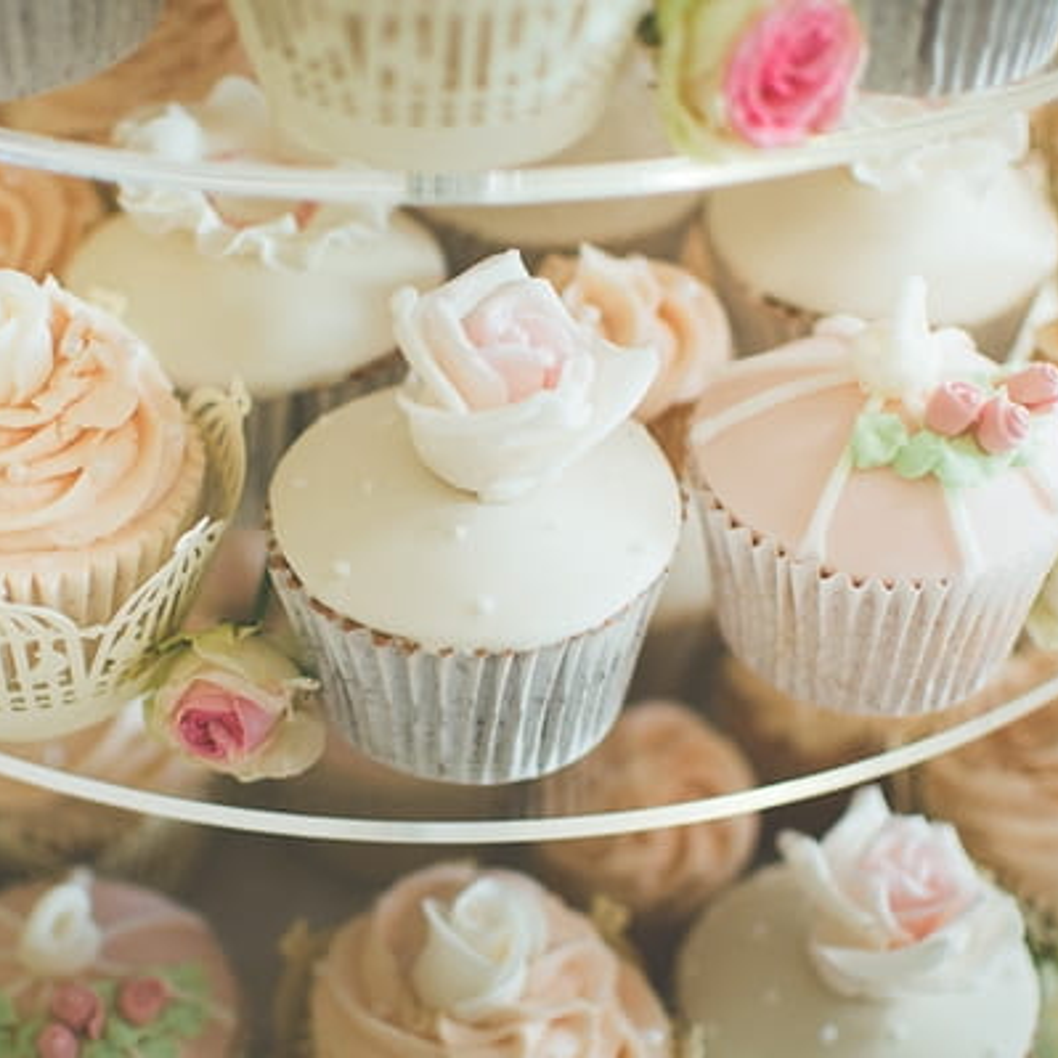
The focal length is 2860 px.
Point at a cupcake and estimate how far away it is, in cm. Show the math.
Pixel: (478, 534)
Edge pixels: (441, 778), (515, 258)
Span in the image = √((515 - 441)² + (778 - 258)²) = 525 px
Physical span ≈ 8.8 cm
Depth = focal length · physical span / span in the image = 2860 · 8.8 / 525 = 47.9 cm
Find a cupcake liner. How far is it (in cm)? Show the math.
Pixel: (468, 693)
Edge pixels: (322, 677), (621, 704)
Span in the image = √((621 - 322)² + (704 - 677)²) = 300 px
Physical span ≈ 5.2 cm
Depth = focal length · physical span / span in the image = 2860 · 5.2 / 300 = 49.6 cm
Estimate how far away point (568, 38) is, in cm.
42.9
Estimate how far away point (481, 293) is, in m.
0.47
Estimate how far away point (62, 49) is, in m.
0.49
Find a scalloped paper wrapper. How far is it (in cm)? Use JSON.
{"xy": [27, 640], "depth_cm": 47.6}
